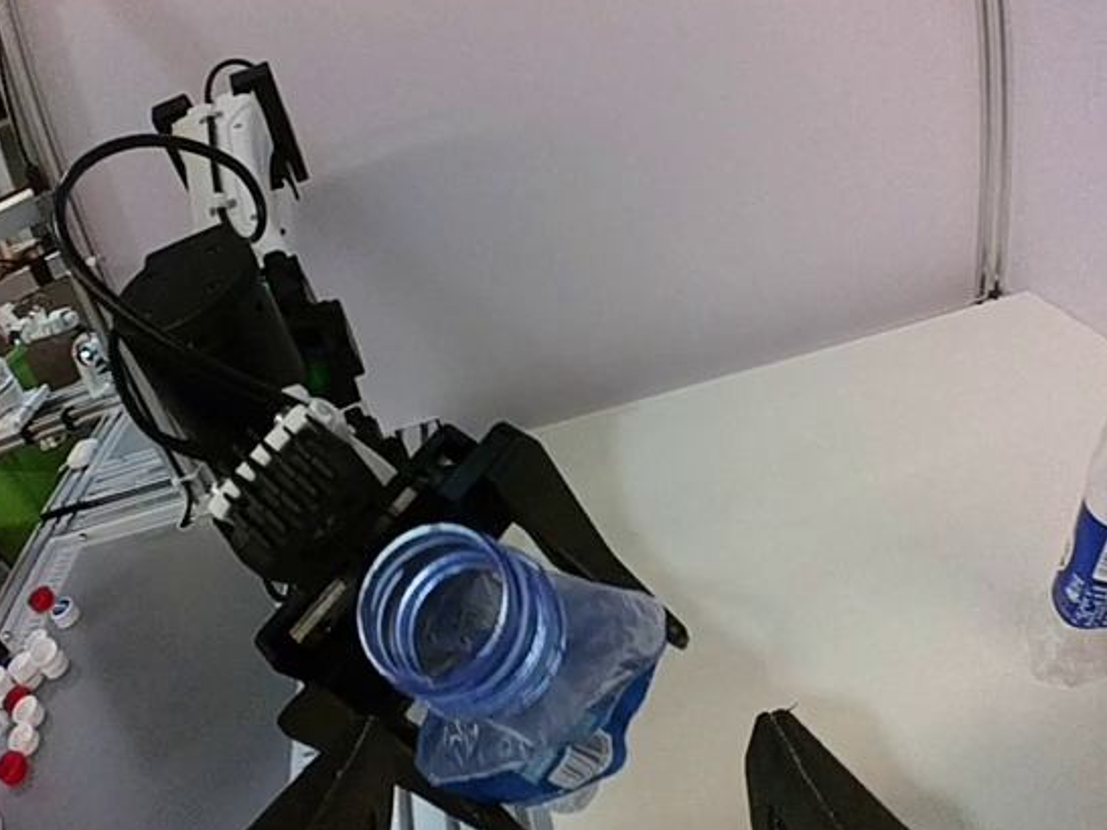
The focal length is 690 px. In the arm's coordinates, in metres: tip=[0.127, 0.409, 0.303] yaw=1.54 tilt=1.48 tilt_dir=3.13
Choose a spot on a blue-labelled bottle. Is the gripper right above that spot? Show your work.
Blue-labelled bottle: pixel (528, 662)
Spot straight below the gripper: below the image
Gap right in the image ≈ -0.005 m
Gap up in the image ≈ 0.016 m
Image right, in the arm's axes = (cos(yaw), sin(yaw)) = (cos(1.54), sin(1.54)) = (0.031, 1.000)
Image up, in the arm's axes = (-sin(yaw), cos(yaw)) = (-1.000, 0.031)
Move = gap right * image right + gap up * image up = -0.005 * (0.031, 1.000) + 0.016 * (-1.000, 0.031) = (-0.016, -0.005) m
Goal = tip + move = (0.127, 0.409) + (-0.016, -0.005) = (0.111, 0.404) m
Distance to move = sqrt((-0.016)^2 + (-0.005)^2) = 0.017 m
Lined up (within 0.02 m)? 0.017 < 0.02, so yes
